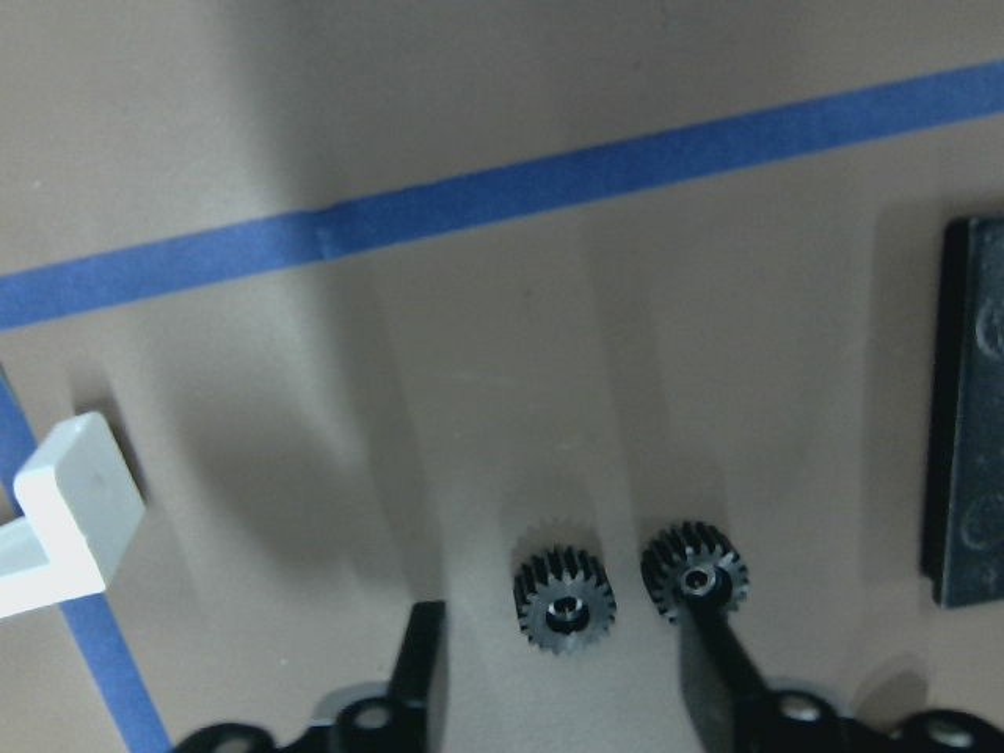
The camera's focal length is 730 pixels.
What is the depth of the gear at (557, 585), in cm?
15.7
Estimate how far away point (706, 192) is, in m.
0.14
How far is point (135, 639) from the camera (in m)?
0.16
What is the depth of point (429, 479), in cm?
15.5
